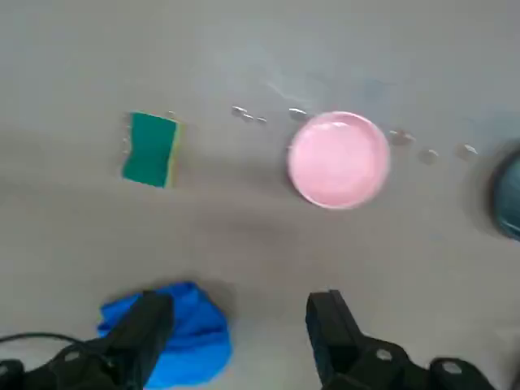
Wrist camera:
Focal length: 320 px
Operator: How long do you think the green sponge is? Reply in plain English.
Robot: It's about 10.3 cm long.
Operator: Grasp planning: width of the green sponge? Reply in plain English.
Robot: About 6.5 cm across.
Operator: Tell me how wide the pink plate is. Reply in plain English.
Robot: I'd estimate 14.2 cm.
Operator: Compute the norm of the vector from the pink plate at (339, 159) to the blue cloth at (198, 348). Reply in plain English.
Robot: Around 38.5 cm.
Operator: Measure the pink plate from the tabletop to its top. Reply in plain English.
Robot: It's 4.6 cm tall.
